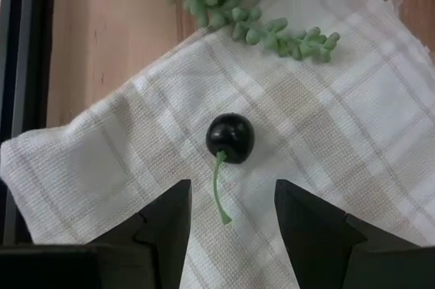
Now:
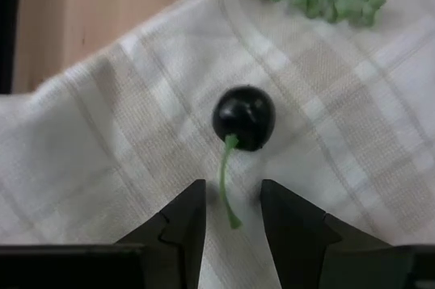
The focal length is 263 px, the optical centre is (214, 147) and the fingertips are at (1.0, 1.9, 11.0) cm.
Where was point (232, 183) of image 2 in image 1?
[223, 189]
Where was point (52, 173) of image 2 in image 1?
[85, 186]
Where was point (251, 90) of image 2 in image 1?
[235, 117]
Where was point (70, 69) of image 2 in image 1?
[95, 105]
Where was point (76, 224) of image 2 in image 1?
[102, 225]
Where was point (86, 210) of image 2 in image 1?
[109, 213]
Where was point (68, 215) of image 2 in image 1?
[96, 218]
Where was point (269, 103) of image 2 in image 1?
[249, 127]
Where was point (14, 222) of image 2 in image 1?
[56, 225]
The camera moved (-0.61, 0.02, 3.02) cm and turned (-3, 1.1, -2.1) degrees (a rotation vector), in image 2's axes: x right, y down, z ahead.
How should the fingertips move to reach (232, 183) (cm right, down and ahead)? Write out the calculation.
Match in image 1: (223, 189)
Lens distortion: small
Corrected for the turn = (223, 189) rotated by (3, -1.1, 2.1) degrees = (217, 175)
Shift in x = 217 - 232 = -15 px
Pixels from centre = 217 - 214 = 3 px
Depth = (focal length * move right - pixels from centre * move ahead) / shift = (263 * (-0.61) - 3 * 3.02) / (-15) = (-160.43 - 9.06) / (-15) = -169.49 / (-15) = 11.3 cm
Right of the camera = (x - centre x) * depth / focal length = (232 - 214) * 11.3 / 263 = 0.8 cm
Down from the camera = (y - centre y) * depth / focal length = (183 - 147) * 11.3 / 263 = 1.5 cm
From the fingertips = (right, down, depth) - fingertips = (0.8, 1.5, 11.3) - (1.0, 1.9, 11.0) = (-0.2, -0.4, 0.3) cm
Between the fingers? yes
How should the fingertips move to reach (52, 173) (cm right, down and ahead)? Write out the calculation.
Match in image 1: (85, 186)
Lens distortion: small
Corrected for the turn = (85, 186) rotated by (3, -1.1, 2.1) degrees = (78, 167)
Shift in x = 78 - 52 = 26 px
Pixels from centre = 78 - 214 = -136 px
Depth = (focal length * move right - pixels from centre * move ahead) / shift = (263 * (-0.61) - (-136) * 3.02) / 26 = (-160.43 - (-410.72)) / 26 = 250.29 / 26 = 9.6 cm
Right of the camera = (x - centre x) * depth / focal length = (52 - 214) * 9.6 / 263 = -5.9 cm
Down from the camera = (y - centre y) * depth / focal length = (173 - 147) * 9.6 / 263 = 0.9 cm
From the fingertips = (right, down, depth) - fingertips = (-5.9, 0.9, 9.6) - (1.0, 1.9, 11.0) = (-6.9, -1.0, -1.4) cm
Between the fingers? no
